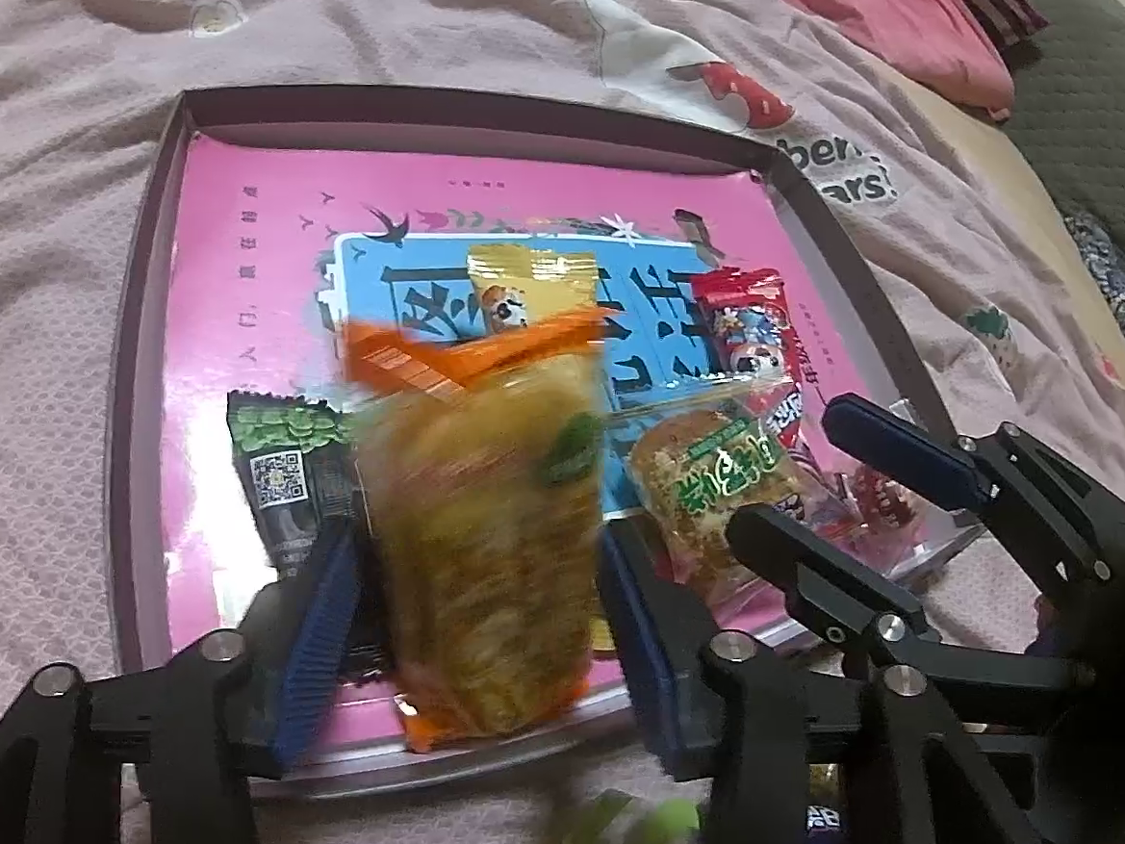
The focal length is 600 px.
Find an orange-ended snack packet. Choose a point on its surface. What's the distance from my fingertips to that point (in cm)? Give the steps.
Where the fingertips would meet: pixel (483, 533), depth ≈ 13.1 cm
Orange-ended snack packet: pixel (483, 442), depth ≈ 9.8 cm
Forward = object depth − fingertip depth = 9.8 − 13.1 = -3.3 cm
Right of the fingertips ≈ 0.0 cm
Down from the fingertips ≈ -2.4 cm
Distance = √(forward² + right² + down²) = √((-3.3)² + 0.0² + (-2.4)²) = 4.1 cm
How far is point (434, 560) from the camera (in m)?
0.10
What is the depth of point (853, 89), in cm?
41.5
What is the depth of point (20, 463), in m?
0.13
